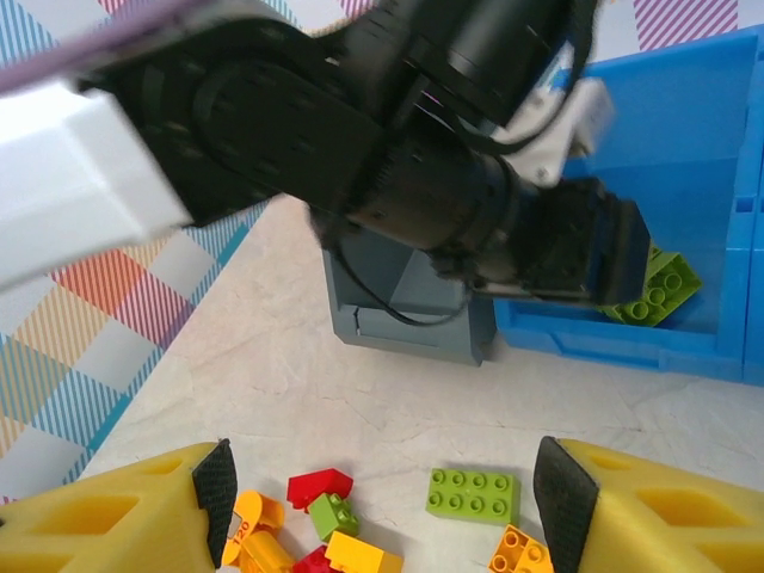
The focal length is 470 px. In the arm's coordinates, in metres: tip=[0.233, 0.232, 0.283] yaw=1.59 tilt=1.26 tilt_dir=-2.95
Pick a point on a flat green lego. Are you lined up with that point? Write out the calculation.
Flat green lego: at (474, 493)
Going straight down, the gripper lands: below the picture
Gap right in the picture: about -0.064 m
Gap up in the picture: about 0.085 m
Picture right, in the arm's axes = (cos(yaw), sin(yaw)) = (cos(1.59), sin(1.59)) = (-0.019, 1.000)
Picture up, in the arm's axes = (-sin(yaw), cos(yaw)) = (-1.000, -0.019)
Move = gap right * picture right + gap up * picture up = -0.064 * (-0.019, 1.000) + 0.085 * (-1.000, -0.019) = (-0.084, -0.066) m
Target = tip + move = (0.233, 0.232) + (-0.084, -0.066) = (0.149, 0.166) m
Distance to move = sqrt((-0.084)^2 + (-0.066)^2) = 0.107 m
Lined up (within 0.02 m)? 0.107 >= 0.02, so no
